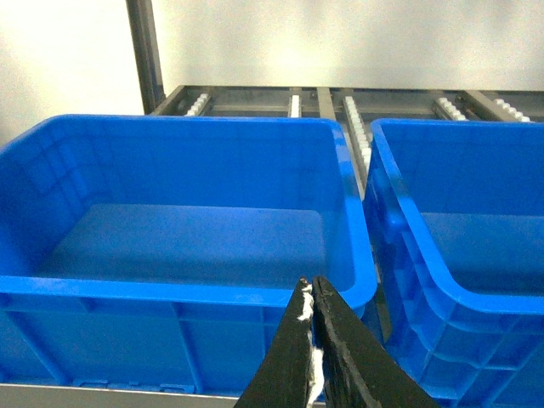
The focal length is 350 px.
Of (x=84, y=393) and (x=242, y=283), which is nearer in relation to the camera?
(x=84, y=393)

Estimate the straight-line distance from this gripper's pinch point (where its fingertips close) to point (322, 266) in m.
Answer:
0.380

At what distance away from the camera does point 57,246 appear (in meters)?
0.502

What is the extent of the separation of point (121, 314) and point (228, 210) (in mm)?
326

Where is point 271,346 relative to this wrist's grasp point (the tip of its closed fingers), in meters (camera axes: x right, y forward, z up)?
(-0.011, -0.027, -0.006)

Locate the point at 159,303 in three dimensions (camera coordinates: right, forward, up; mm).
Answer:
(-84, 236, -63)

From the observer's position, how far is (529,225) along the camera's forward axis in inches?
21.41

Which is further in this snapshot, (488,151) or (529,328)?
(488,151)

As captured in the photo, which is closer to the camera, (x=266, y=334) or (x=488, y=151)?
(x=266, y=334)

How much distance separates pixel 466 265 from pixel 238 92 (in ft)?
2.796

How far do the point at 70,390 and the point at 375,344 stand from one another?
357mm

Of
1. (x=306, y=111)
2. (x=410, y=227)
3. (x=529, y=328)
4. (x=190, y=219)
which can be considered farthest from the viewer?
(x=306, y=111)

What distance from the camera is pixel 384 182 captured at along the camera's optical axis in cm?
37.6

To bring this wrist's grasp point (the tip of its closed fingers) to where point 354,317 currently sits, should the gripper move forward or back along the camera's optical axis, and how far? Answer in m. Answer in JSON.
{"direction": "back", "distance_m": 0.019}

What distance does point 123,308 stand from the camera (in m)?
0.244

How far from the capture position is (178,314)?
24.3 cm

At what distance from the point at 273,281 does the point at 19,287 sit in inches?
11.11

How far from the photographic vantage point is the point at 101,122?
492 mm

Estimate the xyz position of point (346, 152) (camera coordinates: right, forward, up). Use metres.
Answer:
(0.076, 0.403, 0.071)

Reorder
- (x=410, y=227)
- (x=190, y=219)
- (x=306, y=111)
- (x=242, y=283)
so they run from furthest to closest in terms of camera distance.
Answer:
(x=306, y=111) > (x=190, y=219) > (x=242, y=283) > (x=410, y=227)

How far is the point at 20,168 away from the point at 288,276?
1.226 ft

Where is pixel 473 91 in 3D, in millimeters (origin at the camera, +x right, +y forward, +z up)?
(588, 1040, 371)

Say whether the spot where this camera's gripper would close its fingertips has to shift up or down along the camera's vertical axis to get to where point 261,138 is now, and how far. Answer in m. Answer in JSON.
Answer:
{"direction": "up", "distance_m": 0.129}

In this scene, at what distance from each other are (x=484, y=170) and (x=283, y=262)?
1.087 feet

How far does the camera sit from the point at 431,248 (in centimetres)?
26.7

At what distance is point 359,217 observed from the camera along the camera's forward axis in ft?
1.003

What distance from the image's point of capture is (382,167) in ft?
1.295
